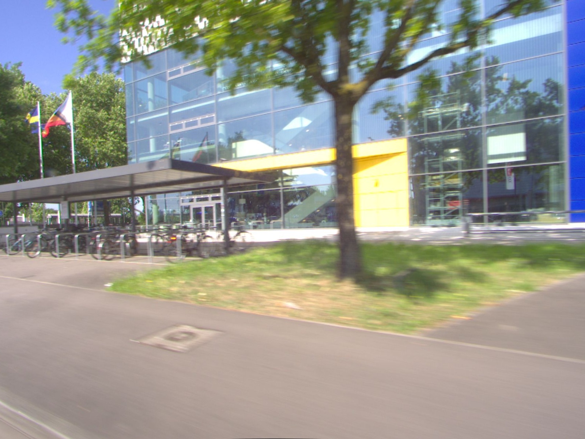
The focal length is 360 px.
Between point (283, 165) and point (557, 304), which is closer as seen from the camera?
point (557, 304)

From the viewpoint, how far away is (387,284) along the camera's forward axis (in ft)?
20.9

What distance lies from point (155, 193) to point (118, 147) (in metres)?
33.4

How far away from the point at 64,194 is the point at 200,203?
614 inches

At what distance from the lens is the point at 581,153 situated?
59.1 feet

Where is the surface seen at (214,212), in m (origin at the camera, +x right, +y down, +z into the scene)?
(-6.49, -0.55, 29.52)

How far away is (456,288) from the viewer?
6.06 m

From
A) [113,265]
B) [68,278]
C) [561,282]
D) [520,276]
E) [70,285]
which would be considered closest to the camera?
[561,282]

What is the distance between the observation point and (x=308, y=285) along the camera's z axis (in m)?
6.77

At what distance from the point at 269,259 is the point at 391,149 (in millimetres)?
14945

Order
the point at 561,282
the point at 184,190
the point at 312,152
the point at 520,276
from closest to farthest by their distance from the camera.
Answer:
the point at 561,282 < the point at 520,276 < the point at 184,190 < the point at 312,152

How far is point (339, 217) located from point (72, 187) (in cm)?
1046

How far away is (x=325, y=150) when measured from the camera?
23.9m

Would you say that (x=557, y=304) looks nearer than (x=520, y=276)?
Yes

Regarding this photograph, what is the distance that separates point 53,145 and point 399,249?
143 feet

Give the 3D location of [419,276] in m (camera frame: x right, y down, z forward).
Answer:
(2.38, 1.04, 6.88)

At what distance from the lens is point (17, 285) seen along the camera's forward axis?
7555 millimetres

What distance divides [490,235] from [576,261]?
7086mm

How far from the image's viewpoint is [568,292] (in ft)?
18.5

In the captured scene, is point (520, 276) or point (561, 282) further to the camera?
point (520, 276)

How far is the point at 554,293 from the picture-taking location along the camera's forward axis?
5.63 meters

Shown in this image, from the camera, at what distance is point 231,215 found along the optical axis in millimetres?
12483

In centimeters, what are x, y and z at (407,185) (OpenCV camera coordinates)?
(679, -194, 2164)
